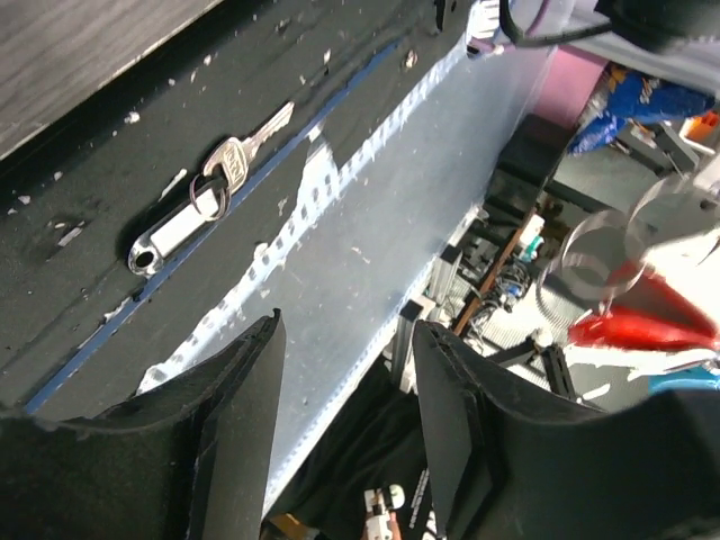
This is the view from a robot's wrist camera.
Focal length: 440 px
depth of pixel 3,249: 11.7 centimeters
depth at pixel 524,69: 51.4 centimeters
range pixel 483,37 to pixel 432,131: 7.8 centimeters
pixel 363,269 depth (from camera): 39.1 centimeters
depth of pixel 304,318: 32.8 centimeters
